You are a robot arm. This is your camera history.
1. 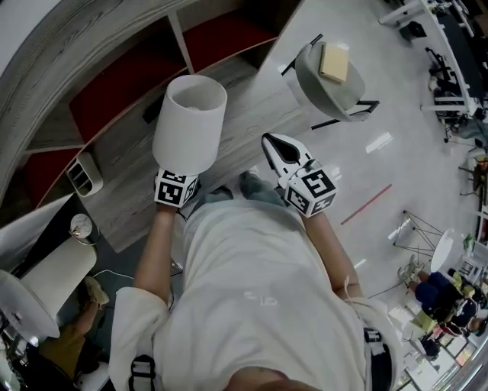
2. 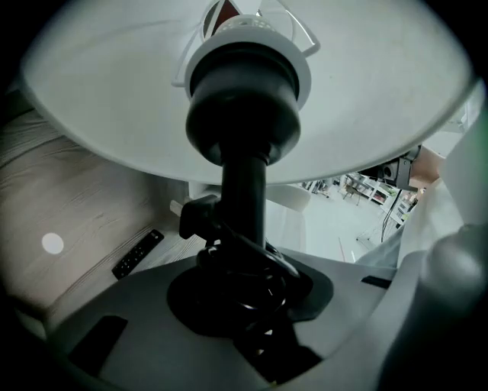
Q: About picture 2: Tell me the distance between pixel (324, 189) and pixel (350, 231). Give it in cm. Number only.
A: 134
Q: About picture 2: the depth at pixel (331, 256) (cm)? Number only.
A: 121
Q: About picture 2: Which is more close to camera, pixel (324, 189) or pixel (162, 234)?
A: pixel (162, 234)
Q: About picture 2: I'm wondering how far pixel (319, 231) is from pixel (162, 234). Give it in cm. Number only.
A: 193
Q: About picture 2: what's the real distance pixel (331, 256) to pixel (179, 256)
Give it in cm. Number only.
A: 175
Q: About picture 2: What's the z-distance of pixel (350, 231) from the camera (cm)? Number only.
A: 165
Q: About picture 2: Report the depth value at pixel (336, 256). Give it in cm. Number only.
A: 120
